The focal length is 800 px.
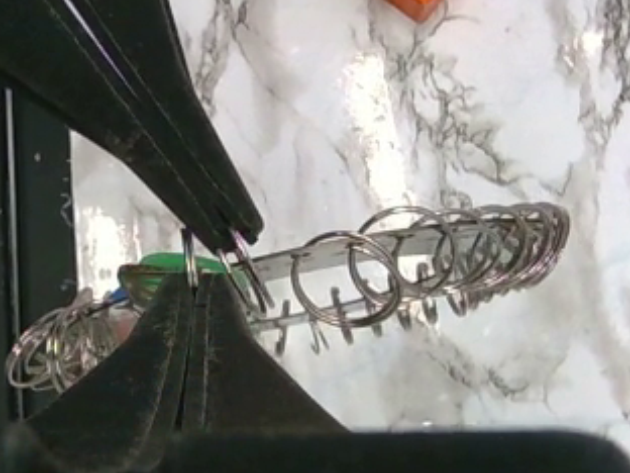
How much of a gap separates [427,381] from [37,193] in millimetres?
225

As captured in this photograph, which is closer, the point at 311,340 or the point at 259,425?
the point at 259,425

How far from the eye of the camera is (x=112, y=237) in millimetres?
409

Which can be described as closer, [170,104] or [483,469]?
[483,469]

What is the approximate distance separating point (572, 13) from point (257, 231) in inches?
13.19

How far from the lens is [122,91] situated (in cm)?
12.5

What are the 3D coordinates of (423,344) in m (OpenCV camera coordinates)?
(0.052, 0.052, 0.399)

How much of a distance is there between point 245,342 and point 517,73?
1.159 ft

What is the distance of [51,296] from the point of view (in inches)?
15.99

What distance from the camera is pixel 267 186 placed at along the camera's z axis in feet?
1.36

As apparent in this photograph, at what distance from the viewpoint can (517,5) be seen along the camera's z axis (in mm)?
432

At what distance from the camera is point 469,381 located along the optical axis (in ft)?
1.30

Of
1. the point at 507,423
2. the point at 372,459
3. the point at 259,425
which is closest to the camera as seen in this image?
the point at 372,459

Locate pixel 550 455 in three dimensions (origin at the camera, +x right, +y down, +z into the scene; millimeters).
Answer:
(10, 9, 34)

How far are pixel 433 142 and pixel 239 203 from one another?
28.3 centimetres

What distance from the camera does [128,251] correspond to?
1.336ft

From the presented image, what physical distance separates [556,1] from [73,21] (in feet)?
1.21

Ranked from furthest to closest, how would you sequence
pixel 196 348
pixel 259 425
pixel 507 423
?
1. pixel 507 423
2. pixel 196 348
3. pixel 259 425

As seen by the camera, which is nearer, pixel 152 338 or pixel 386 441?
pixel 386 441

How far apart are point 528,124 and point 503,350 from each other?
4.58 inches

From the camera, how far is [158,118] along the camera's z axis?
0.432ft

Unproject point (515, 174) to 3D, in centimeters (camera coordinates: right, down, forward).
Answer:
(10.1, -3.2, 41.4)

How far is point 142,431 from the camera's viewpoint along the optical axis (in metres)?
0.08
